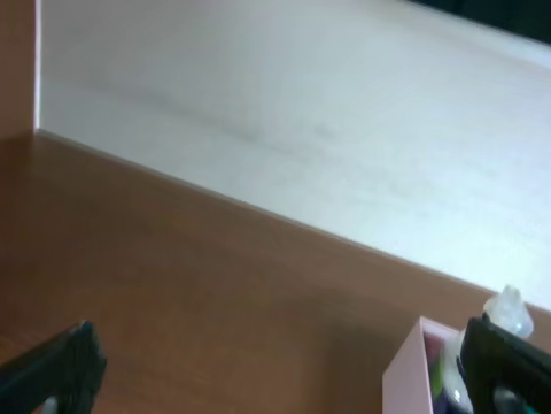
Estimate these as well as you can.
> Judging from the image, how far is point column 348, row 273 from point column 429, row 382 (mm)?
271 mm.
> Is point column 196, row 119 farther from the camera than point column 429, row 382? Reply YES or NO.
YES.
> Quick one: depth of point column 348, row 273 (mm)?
588 mm.
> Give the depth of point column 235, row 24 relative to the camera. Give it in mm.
577 mm.
